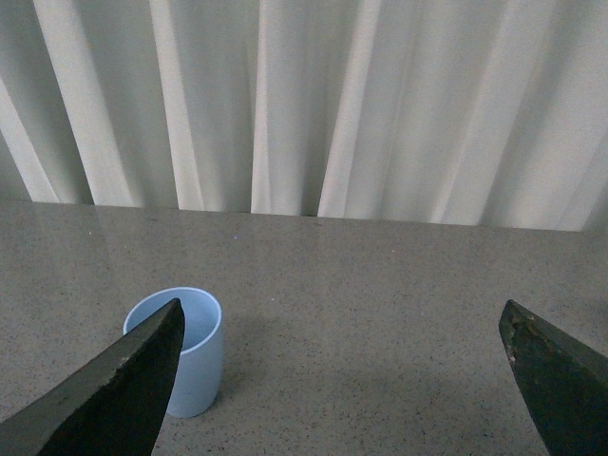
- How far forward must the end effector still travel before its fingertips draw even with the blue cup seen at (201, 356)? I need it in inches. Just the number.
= 5.2
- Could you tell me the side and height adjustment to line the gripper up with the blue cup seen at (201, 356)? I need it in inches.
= 3.5 left, then 6.4 down
